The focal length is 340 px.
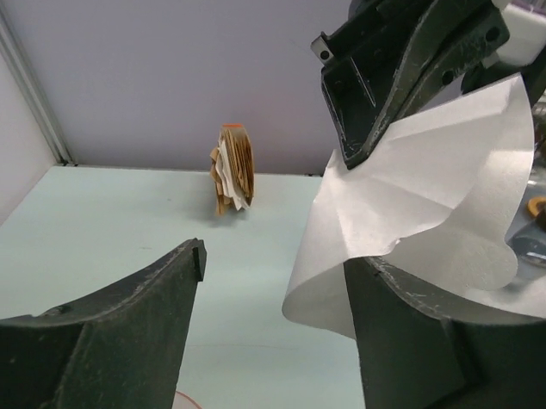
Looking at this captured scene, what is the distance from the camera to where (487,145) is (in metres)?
0.128

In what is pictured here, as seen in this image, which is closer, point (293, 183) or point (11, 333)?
point (11, 333)

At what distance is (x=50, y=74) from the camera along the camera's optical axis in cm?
75.8

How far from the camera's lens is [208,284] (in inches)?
23.56

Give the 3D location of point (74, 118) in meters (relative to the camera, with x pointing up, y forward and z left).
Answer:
(0.214, 0.832, 0.492)

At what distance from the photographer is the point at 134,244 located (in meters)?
0.662

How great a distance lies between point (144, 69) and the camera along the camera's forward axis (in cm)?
74.2

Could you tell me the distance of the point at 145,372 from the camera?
8.9 centimetres

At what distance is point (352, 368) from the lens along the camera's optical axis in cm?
49.5

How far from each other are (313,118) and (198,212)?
34.9cm

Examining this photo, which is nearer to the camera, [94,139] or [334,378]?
[334,378]

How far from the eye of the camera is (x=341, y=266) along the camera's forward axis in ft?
0.427

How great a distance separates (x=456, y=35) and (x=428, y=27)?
2.1 cm

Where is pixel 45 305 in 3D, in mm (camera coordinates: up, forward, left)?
(-169, 560, 382)

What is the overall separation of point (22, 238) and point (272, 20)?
660 mm

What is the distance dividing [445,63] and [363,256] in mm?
131

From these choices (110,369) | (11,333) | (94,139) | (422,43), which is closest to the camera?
(11,333)

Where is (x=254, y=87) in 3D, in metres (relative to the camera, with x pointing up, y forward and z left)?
(0.263, 0.756, 0.041)

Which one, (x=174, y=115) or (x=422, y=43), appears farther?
(x=174, y=115)

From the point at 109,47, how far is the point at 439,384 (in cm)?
83.7

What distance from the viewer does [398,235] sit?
0.414 feet

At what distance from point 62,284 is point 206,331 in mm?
279

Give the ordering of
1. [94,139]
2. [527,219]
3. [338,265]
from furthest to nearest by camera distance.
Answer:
[94,139] → [527,219] → [338,265]
